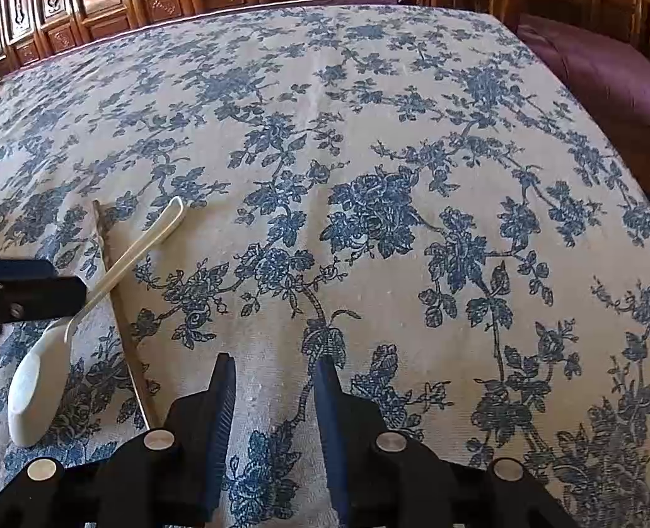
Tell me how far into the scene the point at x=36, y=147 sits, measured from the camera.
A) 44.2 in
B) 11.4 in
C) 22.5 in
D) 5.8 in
B)

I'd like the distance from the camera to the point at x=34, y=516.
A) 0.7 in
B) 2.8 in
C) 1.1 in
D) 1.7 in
D)

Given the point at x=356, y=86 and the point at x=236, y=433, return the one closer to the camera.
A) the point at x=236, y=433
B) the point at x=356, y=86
A)

